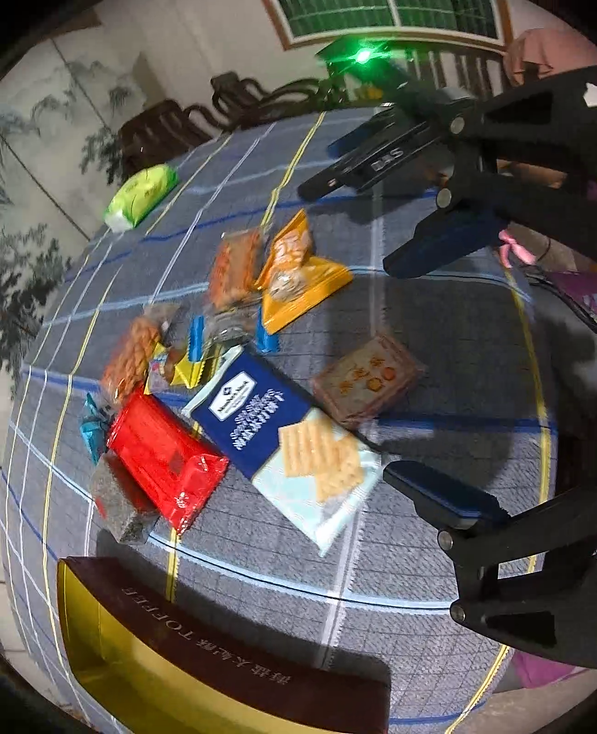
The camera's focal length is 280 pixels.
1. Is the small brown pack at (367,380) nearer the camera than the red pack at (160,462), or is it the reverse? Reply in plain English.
In the depth comparison of the small brown pack at (367,380) and the red pack at (160,462), the closer one is the small brown pack.
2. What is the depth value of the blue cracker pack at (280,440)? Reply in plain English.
The camera is separated from the blue cracker pack at (280,440) by 14.2 cm.
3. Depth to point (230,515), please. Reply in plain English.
The image puts point (230,515) at a depth of 14.8 cm.
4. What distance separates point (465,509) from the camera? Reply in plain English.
From the viewpoint of this photo, point (465,509) is 6.4 cm away.
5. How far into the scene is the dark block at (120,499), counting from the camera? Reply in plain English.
The image puts the dark block at (120,499) at a depth of 14.1 cm.
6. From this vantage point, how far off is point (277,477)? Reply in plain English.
From the lens, point (277,477) is about 13.4 cm away.
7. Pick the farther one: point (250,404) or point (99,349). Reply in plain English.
Between point (250,404) and point (99,349), the object deeper in the scene is point (99,349).
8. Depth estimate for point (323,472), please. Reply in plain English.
Relative to the camera, point (323,472) sits at a depth of 13.0 cm.
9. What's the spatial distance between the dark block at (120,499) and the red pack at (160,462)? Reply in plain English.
In the real scene, the dark block at (120,499) and the red pack at (160,462) are separated by 4.2 cm, point to point.
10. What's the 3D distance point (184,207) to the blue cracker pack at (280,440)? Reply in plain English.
The distance from point (184,207) to the blue cracker pack at (280,440) is 37.4 cm.
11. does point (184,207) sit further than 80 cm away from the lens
no
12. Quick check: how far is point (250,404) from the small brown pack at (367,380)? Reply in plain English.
As the crow flies, point (250,404) to the small brown pack at (367,380) is 6.6 cm.
